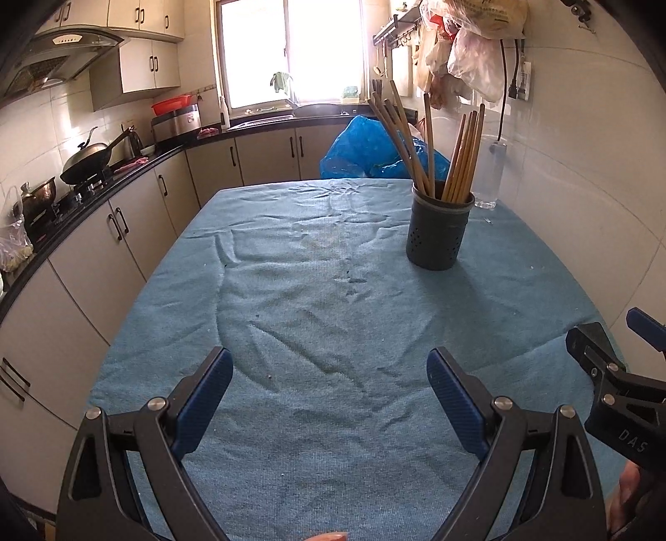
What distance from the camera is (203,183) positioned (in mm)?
1442

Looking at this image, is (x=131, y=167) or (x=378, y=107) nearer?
(x=378, y=107)

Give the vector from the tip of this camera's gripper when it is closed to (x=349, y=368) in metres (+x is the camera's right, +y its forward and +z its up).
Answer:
(0.017, 0.089, -0.046)

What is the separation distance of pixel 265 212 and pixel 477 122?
0.394 metres

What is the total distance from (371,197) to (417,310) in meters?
0.301

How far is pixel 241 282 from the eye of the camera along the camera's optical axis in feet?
1.030

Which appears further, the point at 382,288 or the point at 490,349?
the point at 382,288

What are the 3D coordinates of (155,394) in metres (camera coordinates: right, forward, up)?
(-0.173, 0.190, -0.115)

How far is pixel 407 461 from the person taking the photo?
0.151 metres

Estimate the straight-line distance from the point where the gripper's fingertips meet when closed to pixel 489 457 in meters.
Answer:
0.096

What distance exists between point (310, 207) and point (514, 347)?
15.81 inches

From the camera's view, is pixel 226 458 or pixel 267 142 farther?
pixel 267 142

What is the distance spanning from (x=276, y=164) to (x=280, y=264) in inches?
50.50

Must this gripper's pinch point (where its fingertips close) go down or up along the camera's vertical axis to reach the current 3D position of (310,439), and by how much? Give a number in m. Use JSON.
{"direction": "down", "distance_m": 0.090}

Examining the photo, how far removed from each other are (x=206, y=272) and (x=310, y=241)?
0.159 metres

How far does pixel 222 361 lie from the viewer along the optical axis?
10.3 cm

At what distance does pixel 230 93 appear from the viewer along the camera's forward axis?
156.2 cm

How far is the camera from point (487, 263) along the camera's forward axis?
0.328 meters

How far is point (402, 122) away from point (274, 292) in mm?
252

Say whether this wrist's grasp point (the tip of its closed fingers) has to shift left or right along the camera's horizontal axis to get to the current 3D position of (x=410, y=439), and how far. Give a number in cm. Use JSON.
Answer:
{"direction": "right", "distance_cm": 6.2}

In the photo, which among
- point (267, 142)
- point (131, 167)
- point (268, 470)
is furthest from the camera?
point (267, 142)

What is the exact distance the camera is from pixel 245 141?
4.233ft

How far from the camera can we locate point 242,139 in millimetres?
1281

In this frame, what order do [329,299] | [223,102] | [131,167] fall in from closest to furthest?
[329,299] → [131,167] → [223,102]

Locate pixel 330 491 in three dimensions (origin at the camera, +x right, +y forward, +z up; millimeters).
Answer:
(0, 136, -152)

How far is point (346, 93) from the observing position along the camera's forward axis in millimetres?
1580

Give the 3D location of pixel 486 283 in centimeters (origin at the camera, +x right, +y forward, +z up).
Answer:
(20.7, 29.5, -0.6)
